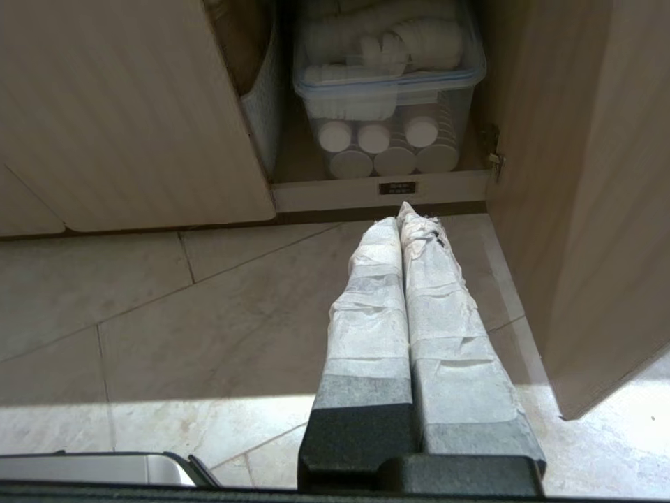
1. Looking at this photo, is the surface at x=309, y=377 farther from the camera than the surface at x=631, y=56? Answer in JSON.
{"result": true}
2. How far off is the surface at x=309, y=377 from the surface at x=63, y=194 in centimetres? A rough figure will do. Answer in JSON.
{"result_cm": 55}
3. Give me the range from the camera to the surface at x=190, y=446. [centimetres] A rough figure will do. Answer in JSON.
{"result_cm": 71}
